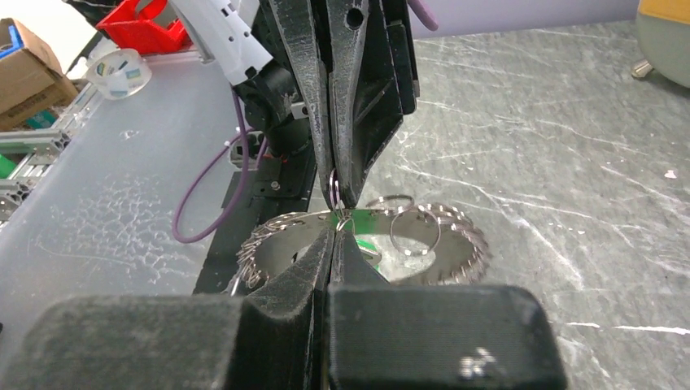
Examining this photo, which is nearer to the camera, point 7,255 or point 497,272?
point 497,272

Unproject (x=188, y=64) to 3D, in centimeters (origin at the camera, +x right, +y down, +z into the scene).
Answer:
(-34.8, -27.5, 74.9)

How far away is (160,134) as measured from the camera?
24.49 inches

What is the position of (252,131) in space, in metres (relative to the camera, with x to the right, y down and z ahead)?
(-0.154, -0.097, 0.549)

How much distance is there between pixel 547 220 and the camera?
40.2 cm

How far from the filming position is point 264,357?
41 mm

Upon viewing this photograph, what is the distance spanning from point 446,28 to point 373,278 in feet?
2.20

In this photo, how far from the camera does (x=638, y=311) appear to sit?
332 mm

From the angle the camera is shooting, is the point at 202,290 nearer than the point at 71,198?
Yes

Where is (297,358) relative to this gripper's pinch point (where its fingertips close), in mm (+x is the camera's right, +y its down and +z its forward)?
(-2, 7, -96)

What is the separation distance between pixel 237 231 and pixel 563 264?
38.7 centimetres

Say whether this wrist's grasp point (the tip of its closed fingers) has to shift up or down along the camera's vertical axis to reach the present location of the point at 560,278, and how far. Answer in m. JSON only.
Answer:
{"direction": "down", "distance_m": 0.069}

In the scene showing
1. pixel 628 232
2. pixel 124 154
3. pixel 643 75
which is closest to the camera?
pixel 628 232

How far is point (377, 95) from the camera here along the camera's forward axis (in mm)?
179

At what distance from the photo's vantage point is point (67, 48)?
1643mm

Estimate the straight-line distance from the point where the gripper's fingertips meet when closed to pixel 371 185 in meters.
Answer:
0.33

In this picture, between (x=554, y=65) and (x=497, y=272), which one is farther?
(x=554, y=65)

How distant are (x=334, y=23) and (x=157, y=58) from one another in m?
0.80

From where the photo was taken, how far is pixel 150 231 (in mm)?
495

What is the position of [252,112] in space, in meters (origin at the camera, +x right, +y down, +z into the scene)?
(-0.123, -0.101, 0.440)

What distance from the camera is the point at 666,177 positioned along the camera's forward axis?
0.41m

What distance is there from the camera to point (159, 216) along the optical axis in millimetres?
508

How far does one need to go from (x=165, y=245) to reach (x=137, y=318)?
1.653 feet

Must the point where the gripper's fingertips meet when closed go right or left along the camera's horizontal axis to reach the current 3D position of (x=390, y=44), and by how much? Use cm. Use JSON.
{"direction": "right", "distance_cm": 2.6}

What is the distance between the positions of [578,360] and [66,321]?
0.40 meters

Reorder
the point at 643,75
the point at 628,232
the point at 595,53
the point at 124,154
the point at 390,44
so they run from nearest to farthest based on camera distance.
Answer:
the point at 390,44 → the point at 628,232 → the point at 643,75 → the point at 595,53 → the point at 124,154

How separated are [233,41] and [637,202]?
48.7 cm
